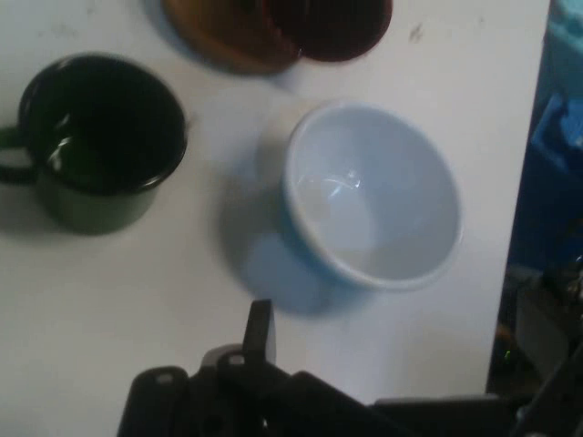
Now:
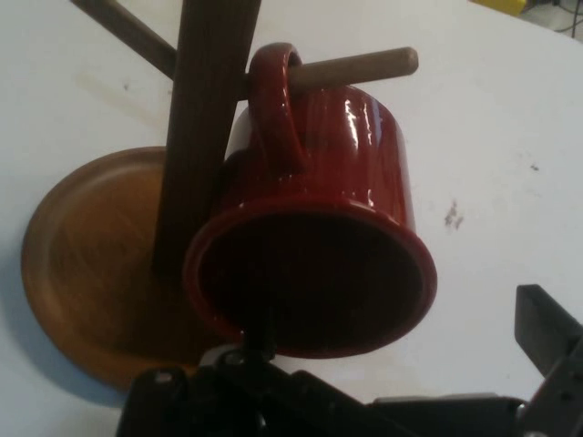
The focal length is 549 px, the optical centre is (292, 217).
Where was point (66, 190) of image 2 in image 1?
out of view
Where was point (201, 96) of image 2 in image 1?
out of view
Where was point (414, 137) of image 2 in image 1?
out of view
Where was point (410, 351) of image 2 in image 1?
[364, 98]
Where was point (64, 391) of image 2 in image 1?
[169, 51]
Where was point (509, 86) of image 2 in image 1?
out of view
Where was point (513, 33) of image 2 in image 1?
out of view
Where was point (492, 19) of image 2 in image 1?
out of view
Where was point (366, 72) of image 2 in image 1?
out of view
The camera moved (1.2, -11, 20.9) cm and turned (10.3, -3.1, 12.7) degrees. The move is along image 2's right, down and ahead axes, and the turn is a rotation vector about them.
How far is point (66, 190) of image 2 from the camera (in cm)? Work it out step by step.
In image 1: out of view, so can't triangulate
Depth by eye ≈ 30.0 cm
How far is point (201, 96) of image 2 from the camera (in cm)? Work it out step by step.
In image 1: out of view, so can't triangulate
Depth by eye ≈ 19.4 cm
